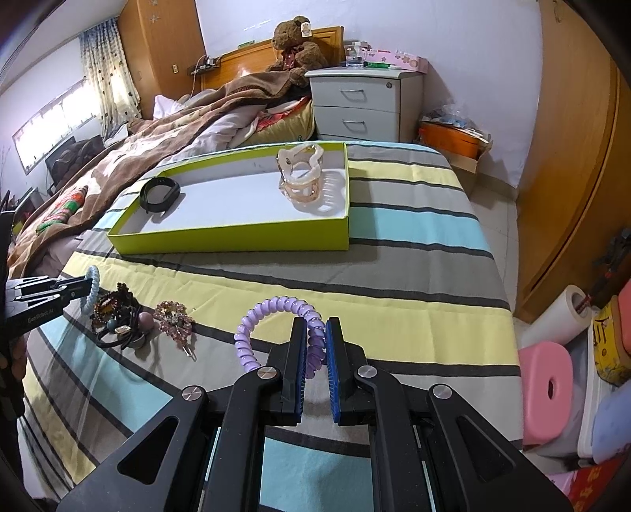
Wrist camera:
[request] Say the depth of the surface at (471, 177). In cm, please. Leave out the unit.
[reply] 90
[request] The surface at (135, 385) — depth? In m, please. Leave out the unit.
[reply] 0.13
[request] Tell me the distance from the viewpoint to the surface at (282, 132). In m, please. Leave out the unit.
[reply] 0.88
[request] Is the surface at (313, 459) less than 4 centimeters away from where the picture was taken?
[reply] nope
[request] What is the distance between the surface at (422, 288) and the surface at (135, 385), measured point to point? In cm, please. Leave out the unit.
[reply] 23
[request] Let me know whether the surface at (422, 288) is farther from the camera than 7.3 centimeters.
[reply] yep
